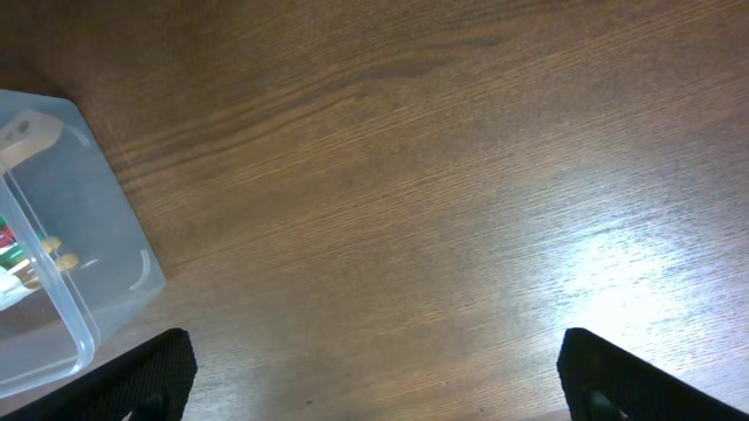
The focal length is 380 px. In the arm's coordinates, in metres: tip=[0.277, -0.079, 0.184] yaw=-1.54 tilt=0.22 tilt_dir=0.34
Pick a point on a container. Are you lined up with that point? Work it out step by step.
Container: pixel (82, 276)
Where the gripper would land: (390, 199)
Offset right in the picture ≈ -0.188 m
Offset up in the picture ≈ -0.038 m
Picture right, in the arm's axes = (cos(yaw), sin(yaw)) = (cos(-1.54), sin(-1.54)) = (0.031, -1.000)
Picture up, in the arm's axes = (-sin(yaw), cos(yaw)) = (1.000, 0.031)
Move = offset right × picture right + offset up × picture up = -0.188 × (0.031, -1.000) + (-0.038) × (1.000, 0.031) = (-0.044, 0.187) m
New position = tip + move = (0.277, -0.079) + (-0.044, 0.187) = (0.233, 0.108) m
Distance to move = √((-0.044)² + 0.187²) = 0.192 m
Lined up (within 0.02 m)? 0.192 ≥ 0.02, so no
